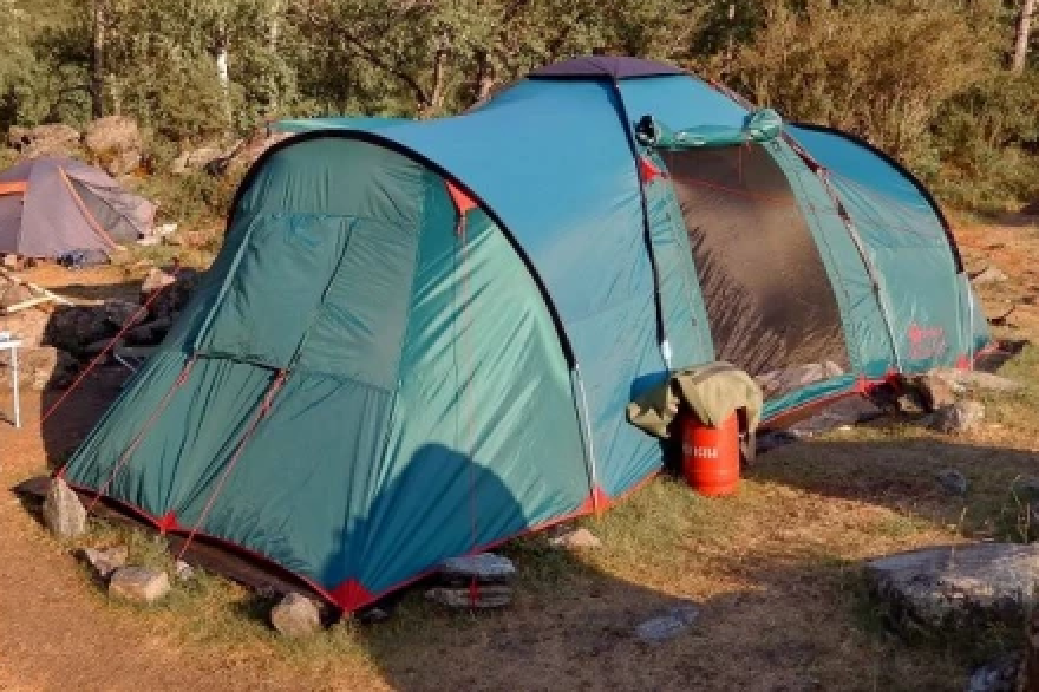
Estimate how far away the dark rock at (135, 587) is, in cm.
664.8
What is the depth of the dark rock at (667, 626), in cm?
605.9
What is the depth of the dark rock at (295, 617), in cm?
612.9
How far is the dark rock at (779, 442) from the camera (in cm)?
870.3
